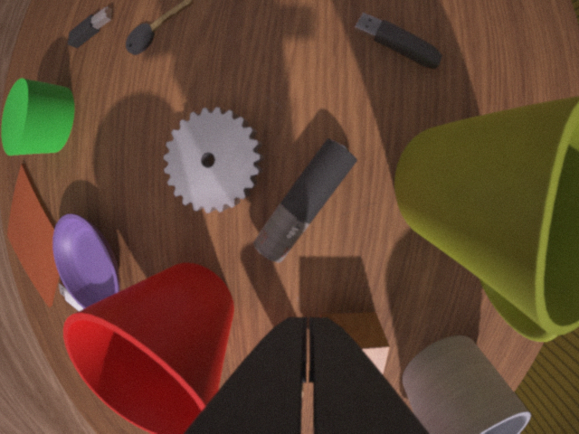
How far away from the viewer does the cup seen at (166, 329) sit, in metres? Leave out the unit.
Answer: 0.080
Quick one: the mug seen at (509, 202) or the battery seen at (304, 200), which is farther out from the camera?
Answer: battery
Which is at less depth: the plug seen at (399, 41) or the bowl seen at (84, 260)?
Answer: plug
